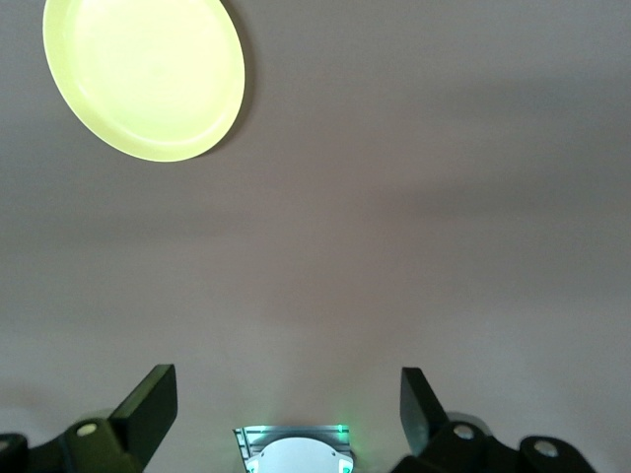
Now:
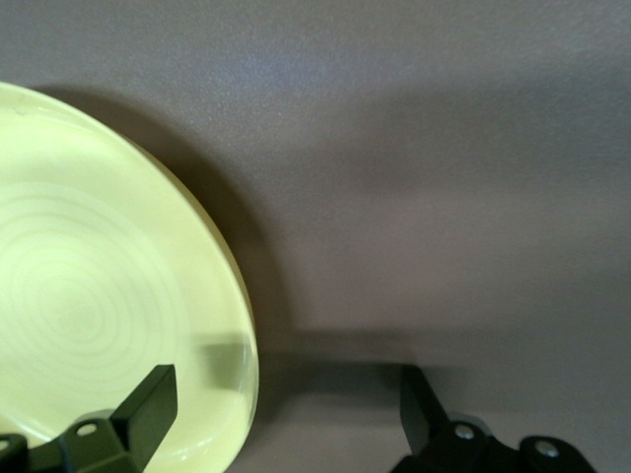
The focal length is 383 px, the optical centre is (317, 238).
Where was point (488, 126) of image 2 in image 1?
out of view
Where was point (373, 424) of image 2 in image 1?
[284, 117]
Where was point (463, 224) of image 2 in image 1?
[314, 27]
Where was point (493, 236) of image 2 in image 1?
[323, 32]
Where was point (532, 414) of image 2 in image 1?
[340, 107]
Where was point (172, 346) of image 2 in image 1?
[204, 81]
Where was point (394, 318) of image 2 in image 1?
[292, 66]
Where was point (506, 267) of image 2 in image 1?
[328, 45]
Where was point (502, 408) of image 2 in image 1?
[330, 105]
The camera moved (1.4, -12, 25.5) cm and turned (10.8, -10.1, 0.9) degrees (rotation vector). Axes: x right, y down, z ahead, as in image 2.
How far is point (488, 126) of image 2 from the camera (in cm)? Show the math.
Match in image 1: out of view, so can't triangulate
Estimated depth ≈ 10.5 cm
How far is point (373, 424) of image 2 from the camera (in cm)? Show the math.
Match in image 1: (284, 117)
Lens distortion: small
Without the rotation = (284, 117) rotated by (-10.8, 10.1, -0.9) degrees = (351, 193)
Disparity in y = 193 − 424 = -231 px
Pixels from centre = 193 − 238 = -45 px
Depth = (focal length × move down − pixels from centre × move ahead) ÷ disparity = (383 × (-12) − (-45) × 25.5) ÷ (-231) = (-4596 − (-1147.5)) ÷ (-231) = -3448.5 ÷ (-231) = 14.9 cm
